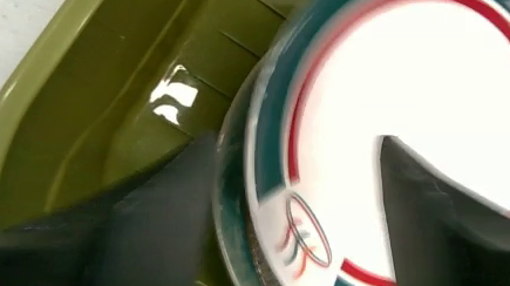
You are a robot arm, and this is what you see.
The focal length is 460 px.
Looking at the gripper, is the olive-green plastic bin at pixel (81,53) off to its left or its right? left
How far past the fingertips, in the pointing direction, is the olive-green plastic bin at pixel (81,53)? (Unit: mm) 14
